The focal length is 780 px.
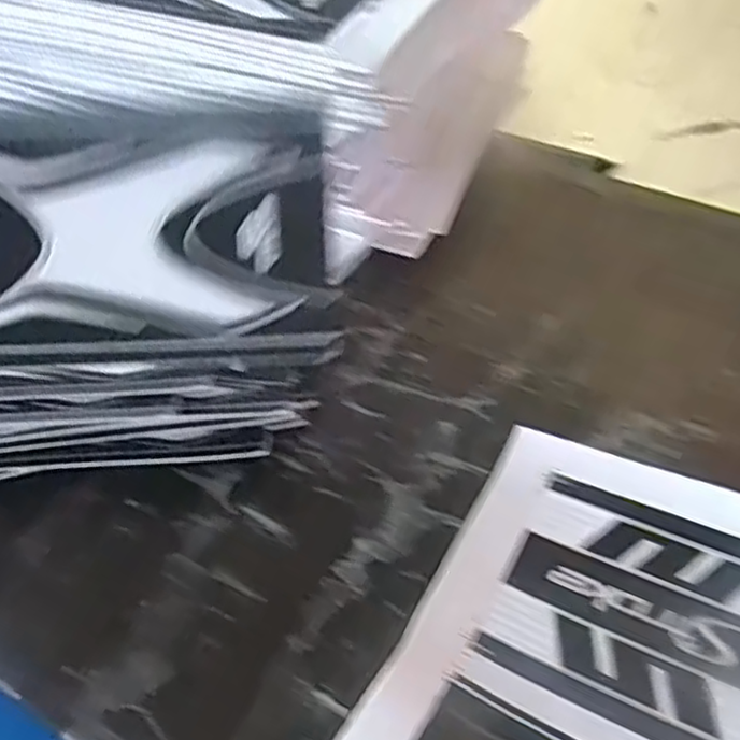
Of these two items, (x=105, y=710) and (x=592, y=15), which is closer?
(x=105, y=710)

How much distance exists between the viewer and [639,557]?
1.004ft

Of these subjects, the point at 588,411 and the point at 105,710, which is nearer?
the point at 105,710

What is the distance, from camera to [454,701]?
0.25m

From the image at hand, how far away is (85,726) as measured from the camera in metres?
0.24

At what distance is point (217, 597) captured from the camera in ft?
0.94

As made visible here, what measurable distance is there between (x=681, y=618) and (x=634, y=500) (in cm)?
5.5

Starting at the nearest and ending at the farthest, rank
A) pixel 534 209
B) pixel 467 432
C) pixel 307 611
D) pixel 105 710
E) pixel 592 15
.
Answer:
pixel 105 710 < pixel 307 611 < pixel 467 432 < pixel 534 209 < pixel 592 15

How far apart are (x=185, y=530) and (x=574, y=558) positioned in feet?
0.51

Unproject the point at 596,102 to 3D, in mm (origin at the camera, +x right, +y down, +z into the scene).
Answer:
(253, -299, 975)

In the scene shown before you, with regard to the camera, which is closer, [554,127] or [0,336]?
[0,336]

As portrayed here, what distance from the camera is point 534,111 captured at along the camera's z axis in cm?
100.1

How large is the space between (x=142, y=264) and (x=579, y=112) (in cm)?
82.6

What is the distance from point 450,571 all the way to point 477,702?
50mm

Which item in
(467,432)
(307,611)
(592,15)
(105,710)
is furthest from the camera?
(592,15)

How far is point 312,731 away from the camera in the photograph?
0.25m

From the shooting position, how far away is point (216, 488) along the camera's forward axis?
0.33 meters

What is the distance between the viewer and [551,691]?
0.26 m

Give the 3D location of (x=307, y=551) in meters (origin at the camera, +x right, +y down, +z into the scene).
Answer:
(-0.025, 0.072, 0.301)

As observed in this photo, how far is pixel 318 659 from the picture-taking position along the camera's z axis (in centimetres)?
26.8

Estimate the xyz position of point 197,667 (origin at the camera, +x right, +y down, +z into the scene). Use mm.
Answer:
(-61, 106, 263)

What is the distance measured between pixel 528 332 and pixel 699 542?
0.14m

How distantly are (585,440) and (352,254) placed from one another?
0.498 feet
